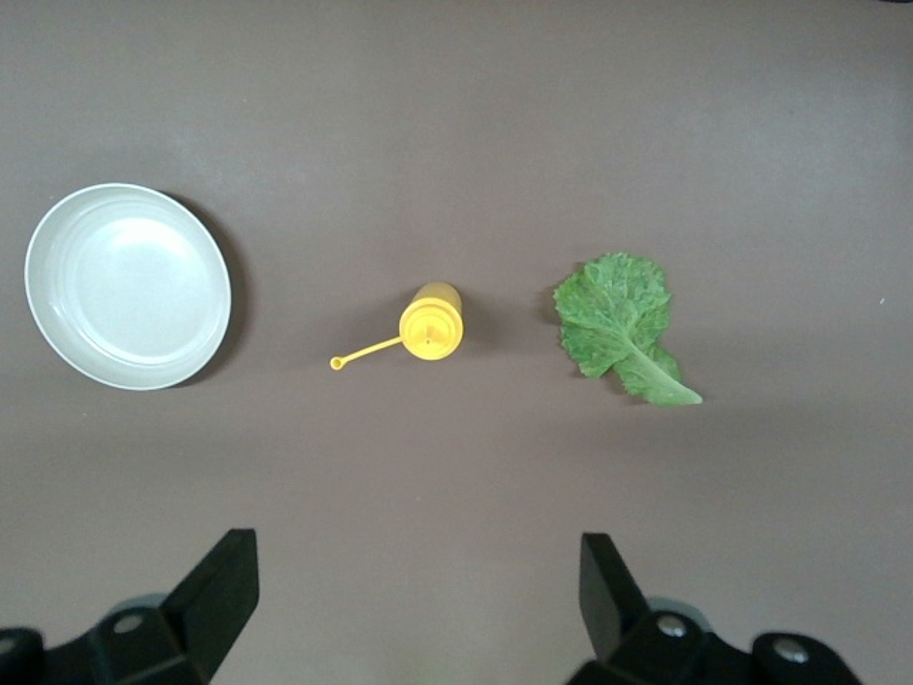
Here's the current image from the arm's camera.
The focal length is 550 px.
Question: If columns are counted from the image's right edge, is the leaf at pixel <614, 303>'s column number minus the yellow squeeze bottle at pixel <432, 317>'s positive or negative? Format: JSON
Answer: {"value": "negative"}

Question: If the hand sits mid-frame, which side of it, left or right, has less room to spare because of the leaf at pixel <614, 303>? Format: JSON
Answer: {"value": "right"}

